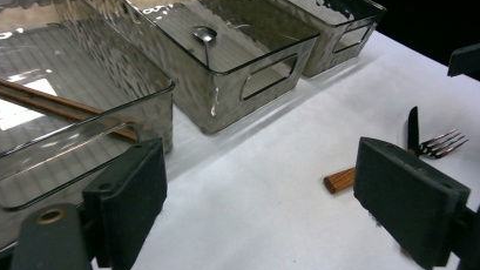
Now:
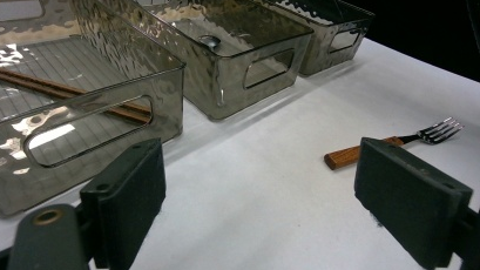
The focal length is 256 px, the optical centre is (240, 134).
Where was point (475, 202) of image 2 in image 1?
hidden
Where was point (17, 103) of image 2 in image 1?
out of view
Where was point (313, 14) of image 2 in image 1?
[319, 3]
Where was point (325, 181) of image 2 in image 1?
[324, 207]
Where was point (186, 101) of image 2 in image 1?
[177, 111]
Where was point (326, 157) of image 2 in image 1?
[326, 180]
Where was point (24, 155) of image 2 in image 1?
out of view
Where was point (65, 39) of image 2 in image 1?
[41, 28]
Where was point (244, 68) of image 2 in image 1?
[242, 81]
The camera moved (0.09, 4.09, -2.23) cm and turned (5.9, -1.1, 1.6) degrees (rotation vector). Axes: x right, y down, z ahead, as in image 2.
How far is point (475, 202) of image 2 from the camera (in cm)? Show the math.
Match in image 1: hidden, so can't triangulate
Estimated depth ≈ 24.4 cm
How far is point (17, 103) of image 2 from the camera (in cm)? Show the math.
Match in image 1: out of view, so can't triangulate
Estimated depth ≈ 25.0 cm
